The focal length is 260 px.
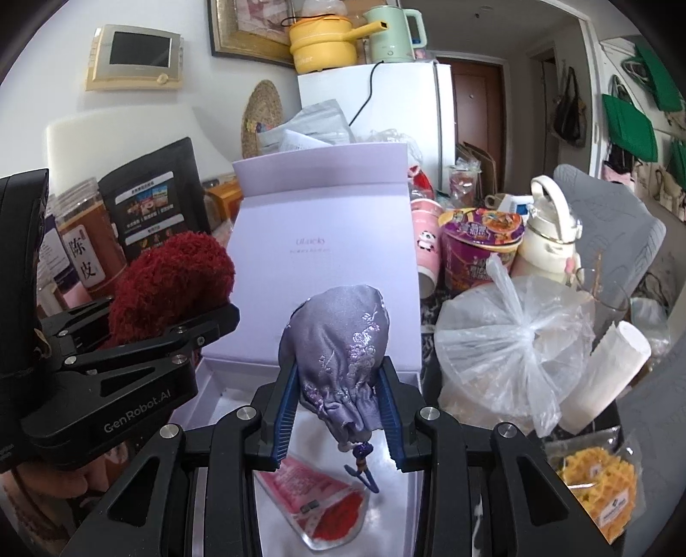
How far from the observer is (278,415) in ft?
0.253

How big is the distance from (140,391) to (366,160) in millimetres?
310

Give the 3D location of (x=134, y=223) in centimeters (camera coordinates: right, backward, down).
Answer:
(-24.4, -24.1, -8.3)

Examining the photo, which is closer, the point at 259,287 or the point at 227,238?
the point at 259,287

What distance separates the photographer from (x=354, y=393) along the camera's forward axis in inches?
4.04

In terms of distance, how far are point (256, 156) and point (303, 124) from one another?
13.6 cm

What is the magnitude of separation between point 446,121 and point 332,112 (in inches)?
19.96

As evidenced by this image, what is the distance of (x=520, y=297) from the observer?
196 mm

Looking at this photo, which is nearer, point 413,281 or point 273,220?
point 413,281

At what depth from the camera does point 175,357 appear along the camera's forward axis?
9.3 cm

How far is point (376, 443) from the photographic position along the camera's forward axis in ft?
0.709

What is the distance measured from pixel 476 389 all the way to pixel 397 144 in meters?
0.264

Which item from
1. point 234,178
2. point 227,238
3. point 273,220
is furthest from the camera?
point 234,178

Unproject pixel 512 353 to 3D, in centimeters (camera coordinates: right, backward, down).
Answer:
(13.3, -16.5, 4.6)

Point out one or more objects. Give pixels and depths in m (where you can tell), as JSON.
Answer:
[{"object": "knotted plastic bag", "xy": [506, 343], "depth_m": 0.172}, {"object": "lilac embroidered drawstring pouch", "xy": [339, 347], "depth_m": 0.111}, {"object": "open lavender box", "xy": [223, 386], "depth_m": 0.276}, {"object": "waffle pack", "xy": [596, 480]}, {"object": "purple noodle cup", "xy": [480, 244], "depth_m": 0.292}, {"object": "white bottle", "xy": [549, 227], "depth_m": 0.256}]

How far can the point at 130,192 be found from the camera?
0.745ft

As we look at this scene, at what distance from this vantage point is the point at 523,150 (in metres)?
2.181

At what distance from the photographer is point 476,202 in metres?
0.594
